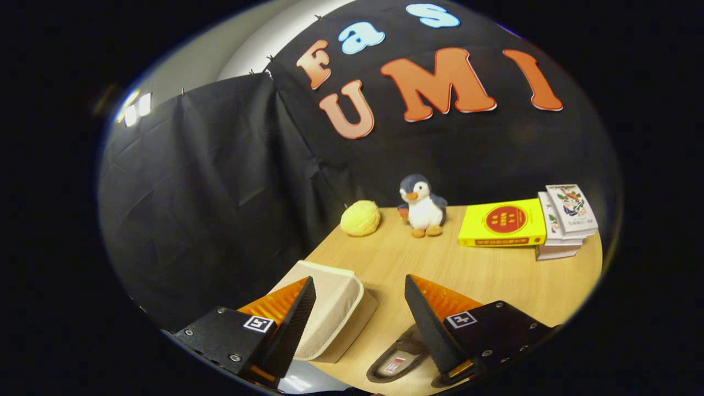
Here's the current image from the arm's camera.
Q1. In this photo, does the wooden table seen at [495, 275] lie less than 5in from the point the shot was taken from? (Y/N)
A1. N

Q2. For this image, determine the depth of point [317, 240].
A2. 46.0in

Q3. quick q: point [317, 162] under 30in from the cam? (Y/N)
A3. N

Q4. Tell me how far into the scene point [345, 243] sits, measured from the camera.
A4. 21.8in

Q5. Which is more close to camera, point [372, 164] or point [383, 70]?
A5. point [383, 70]

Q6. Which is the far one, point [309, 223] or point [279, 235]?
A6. point [309, 223]

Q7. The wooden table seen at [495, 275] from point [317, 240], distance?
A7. 42.3in

